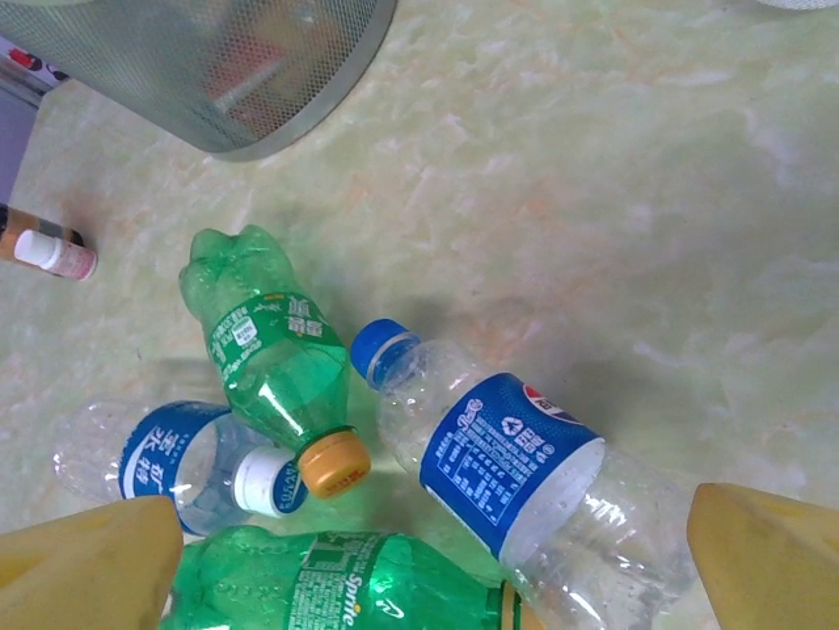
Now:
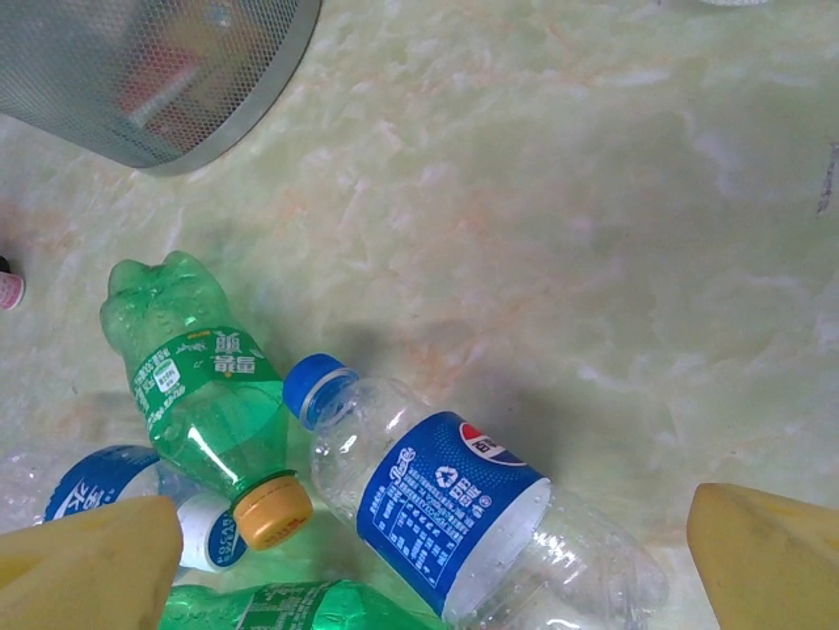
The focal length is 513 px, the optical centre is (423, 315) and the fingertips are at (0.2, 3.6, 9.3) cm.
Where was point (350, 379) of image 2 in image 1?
[414, 343]
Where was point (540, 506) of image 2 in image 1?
[600, 458]
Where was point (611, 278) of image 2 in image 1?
[669, 262]
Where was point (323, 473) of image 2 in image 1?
[390, 422]
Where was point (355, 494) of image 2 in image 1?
[422, 441]
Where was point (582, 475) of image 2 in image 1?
[634, 443]
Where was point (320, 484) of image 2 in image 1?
[387, 432]
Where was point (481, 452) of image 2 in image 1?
[544, 408]
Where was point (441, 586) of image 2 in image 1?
[502, 523]
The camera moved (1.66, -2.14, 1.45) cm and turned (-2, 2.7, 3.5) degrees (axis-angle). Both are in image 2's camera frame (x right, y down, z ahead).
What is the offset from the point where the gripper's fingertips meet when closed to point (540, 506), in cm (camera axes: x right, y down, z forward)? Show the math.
Match in image 1: (600, 458)
Lens distortion: small
Without the rotation = (600, 458) rotated by (2, -2.7, -3.5) degrees = (580, 427)
Shift in y = 427 - 506 = -79 px
Pixels from centre = 427 - 315 = 112 px
Depth = (focal length × move down - pixels from centre × move ahead) / shift = (513 × (-2.14) - 112 × 1.45) / (-79) = (-1097.82 - 162.4) / (-79) = -1260.22 / (-79) = 16.0 cm
Right of the camera = (x - centre x) × depth / focal length = (540 - 423) × 16.0 / 513 = 3.6 cm
Down from the camera = (y - centre y) × depth / focal length = (506 - 315) × 16.0 / 513 = 6.0 cm
Offset = (right, down, depth) - fingertips = (3.6, 6.0, 16.0) - (0.2, 3.6, 9.3) = (3.4, 2.4, 6.7) cm
Would closing now pinch that exact spot? no
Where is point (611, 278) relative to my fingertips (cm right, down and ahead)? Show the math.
Match in image 1: (669, 262)
Lens distortion: small
Without the rotation = (669, 262) rotated by (2, -2.7, -3.5) degrees = (637, 231)
Shift in y = 231 - 278 = -47 px
Pixels from centre = 231 - 315 = -84 px
Depth = (focal length × move down - pixels from centre × move ahead) / shift = (513 × (-2.14) - (-84) × 1.45) / (-47) = (-1097.82 - (-121.8)) / (-47) = -976.02 / (-47) = 20.8 cm
Right of the camera = (x - centre x) × depth / focal length = (611 - 423) × 20.8 / 513 = 7.6 cm
Down from the camera = (y - centre y) × depth / focal length = (278 - 315) × 20.8 / 513 = -1.5 cm
Offset = (right, down, depth) - fingertips = (7.6, -1.5, 20.8) - (0.2, 3.6, 9.3) = (7.4, -5.1, 11.5) cm
Would closing now pinch that exact spot? no
